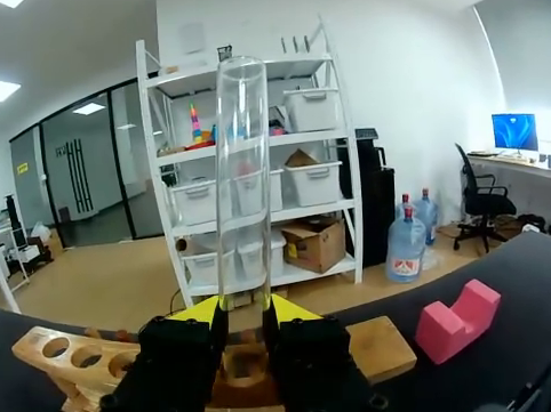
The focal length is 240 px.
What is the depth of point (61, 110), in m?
2.653
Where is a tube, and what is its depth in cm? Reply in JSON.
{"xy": [242, 172], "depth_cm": 10.1}
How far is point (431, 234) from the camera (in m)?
1.635
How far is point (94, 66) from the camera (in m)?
2.365
